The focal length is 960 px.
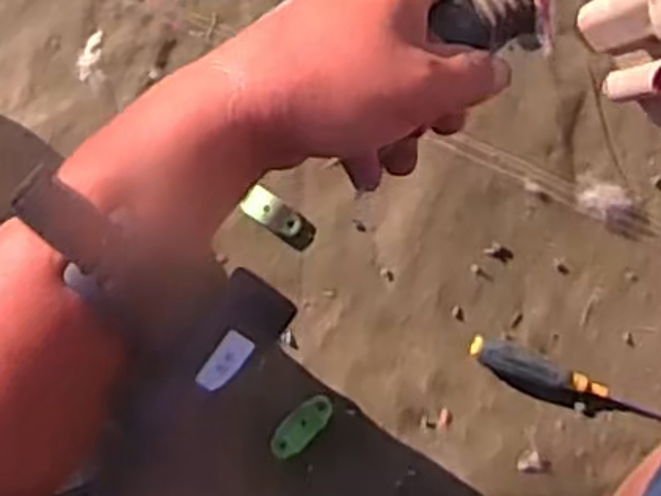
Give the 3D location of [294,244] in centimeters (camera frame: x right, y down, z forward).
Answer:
(-3.6, -0.4, 93.9)

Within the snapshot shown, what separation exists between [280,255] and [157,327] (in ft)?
0.452

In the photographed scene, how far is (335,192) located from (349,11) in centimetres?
57.1

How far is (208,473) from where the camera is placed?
0.921 meters

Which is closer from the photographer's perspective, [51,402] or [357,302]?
[51,402]

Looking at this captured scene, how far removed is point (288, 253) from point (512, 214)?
0.218m

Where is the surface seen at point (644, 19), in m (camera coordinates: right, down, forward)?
(0.176, -0.129, 0.550)

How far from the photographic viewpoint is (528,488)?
36.42 inches

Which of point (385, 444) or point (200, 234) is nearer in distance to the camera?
point (200, 234)

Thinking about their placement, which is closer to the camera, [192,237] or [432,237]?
[192,237]

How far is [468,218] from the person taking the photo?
3.012 ft

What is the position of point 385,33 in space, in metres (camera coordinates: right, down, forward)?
(0.020, -0.081, 0.362)

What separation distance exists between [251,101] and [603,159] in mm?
640

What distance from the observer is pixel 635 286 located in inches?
36.30

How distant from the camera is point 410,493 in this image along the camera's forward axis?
0.931m

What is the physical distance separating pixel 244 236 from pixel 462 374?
247 mm

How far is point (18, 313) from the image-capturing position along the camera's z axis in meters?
0.336

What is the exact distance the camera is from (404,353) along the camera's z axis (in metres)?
0.926

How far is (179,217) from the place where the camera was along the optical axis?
0.362m

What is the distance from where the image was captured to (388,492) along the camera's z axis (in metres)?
0.929

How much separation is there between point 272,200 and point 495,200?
210 millimetres
